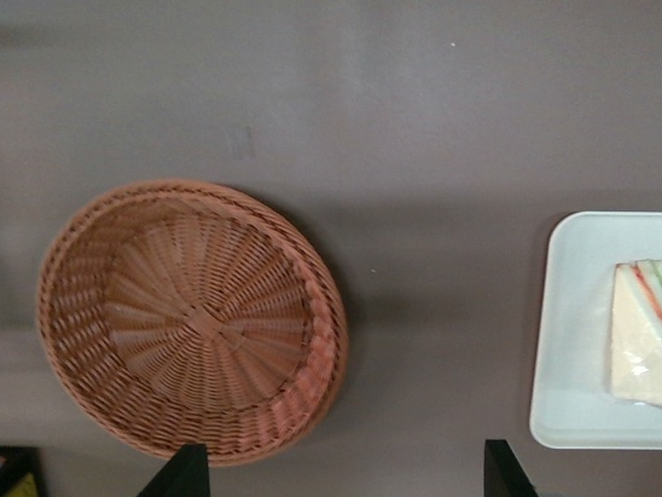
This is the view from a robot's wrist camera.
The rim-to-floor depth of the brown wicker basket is 5 cm.
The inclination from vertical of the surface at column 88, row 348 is 33°.
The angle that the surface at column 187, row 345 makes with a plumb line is 86°.
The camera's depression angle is 75°.
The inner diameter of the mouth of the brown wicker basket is 27 cm.
